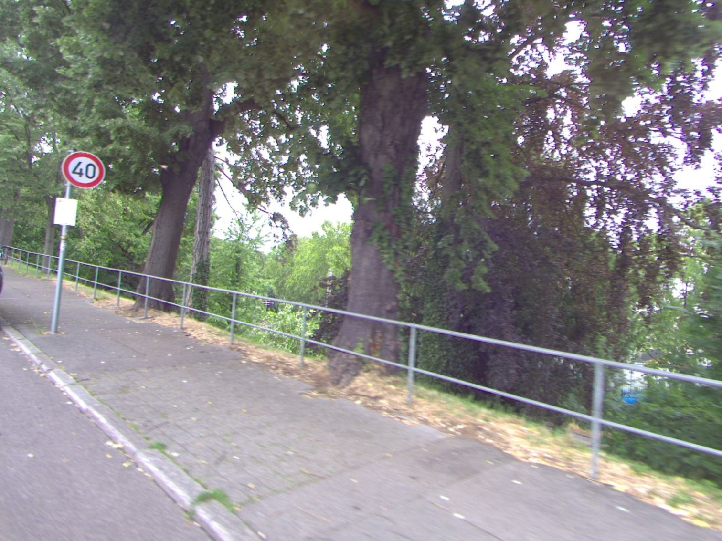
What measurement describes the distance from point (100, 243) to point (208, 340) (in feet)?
108

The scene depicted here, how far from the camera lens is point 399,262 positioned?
6.08 m

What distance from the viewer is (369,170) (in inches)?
240

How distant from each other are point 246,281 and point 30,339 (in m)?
26.2

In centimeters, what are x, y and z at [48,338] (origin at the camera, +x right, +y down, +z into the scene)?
(-484, 103, 778)

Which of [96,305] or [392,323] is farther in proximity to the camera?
[96,305]

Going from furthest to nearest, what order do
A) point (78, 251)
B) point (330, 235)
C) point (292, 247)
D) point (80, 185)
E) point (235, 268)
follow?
1. point (330, 235)
2. point (78, 251)
3. point (235, 268)
4. point (292, 247)
5. point (80, 185)

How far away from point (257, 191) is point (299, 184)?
1.32 meters

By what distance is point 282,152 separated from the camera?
6509mm

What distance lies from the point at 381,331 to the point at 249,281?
1151 inches

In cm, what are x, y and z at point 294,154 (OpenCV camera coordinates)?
(-82, -139, 604)

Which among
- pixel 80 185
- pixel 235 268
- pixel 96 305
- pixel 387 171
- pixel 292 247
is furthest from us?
pixel 235 268

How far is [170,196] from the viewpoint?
1218cm

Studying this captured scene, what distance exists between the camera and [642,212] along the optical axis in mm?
8072

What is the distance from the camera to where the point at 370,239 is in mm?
6077

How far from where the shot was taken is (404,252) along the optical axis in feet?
20.3

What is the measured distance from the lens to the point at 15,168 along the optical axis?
748 inches

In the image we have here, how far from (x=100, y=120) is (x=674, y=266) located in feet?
42.2

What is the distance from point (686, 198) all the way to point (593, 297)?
6.31 m

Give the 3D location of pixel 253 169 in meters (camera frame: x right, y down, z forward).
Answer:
(-3.41, -3.11, 15.63)

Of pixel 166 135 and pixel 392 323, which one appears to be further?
pixel 166 135

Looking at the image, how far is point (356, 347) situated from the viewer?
5.92m

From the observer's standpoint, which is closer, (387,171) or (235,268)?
(387,171)
